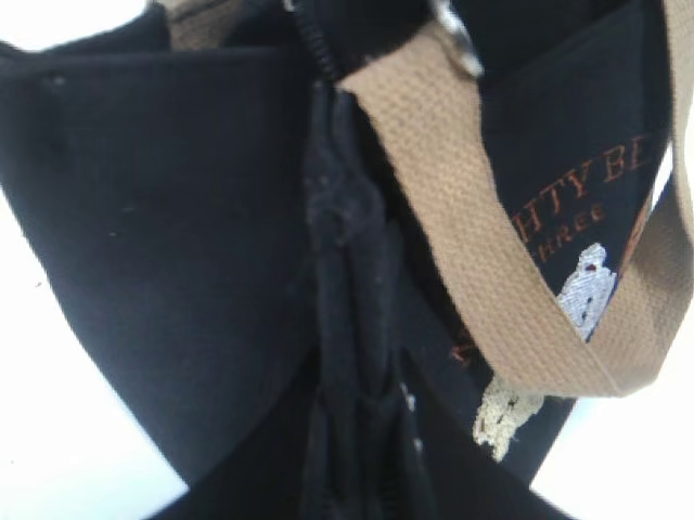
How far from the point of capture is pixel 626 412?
0.204m

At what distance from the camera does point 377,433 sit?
0.296ft

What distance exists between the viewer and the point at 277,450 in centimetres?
7.7

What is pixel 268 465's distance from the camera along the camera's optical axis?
0.073 metres

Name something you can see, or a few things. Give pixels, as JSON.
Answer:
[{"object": "tan strap", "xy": [477, 228]}]

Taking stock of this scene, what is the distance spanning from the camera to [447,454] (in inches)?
3.03

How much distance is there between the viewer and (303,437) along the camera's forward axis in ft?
0.265

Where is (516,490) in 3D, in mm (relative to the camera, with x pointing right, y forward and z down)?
(21, 69, 31)

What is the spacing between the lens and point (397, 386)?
9.7 centimetres

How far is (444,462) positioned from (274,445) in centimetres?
2.4

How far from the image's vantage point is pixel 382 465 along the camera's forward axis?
0.090 m

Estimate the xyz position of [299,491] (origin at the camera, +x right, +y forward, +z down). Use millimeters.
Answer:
(-6, 67, 31)
